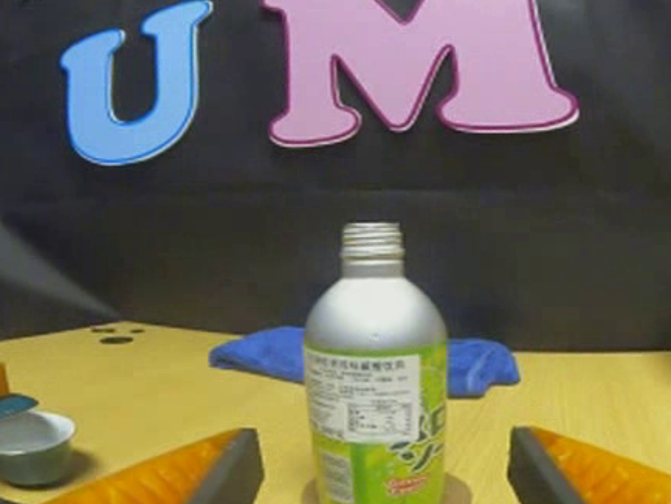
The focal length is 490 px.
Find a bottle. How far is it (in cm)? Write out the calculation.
Position in the image: (377, 408)
Edges: (302, 382), (448, 382)
Span in the image = 448 - 302 = 146 px
Physical span ~ 7.2 cm
Depth = focal length * physical span / span in the image = 490 * 7.2 / 146 = 24.2 cm
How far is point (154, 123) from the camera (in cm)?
60.4
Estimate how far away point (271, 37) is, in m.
0.589
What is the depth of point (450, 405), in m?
0.460
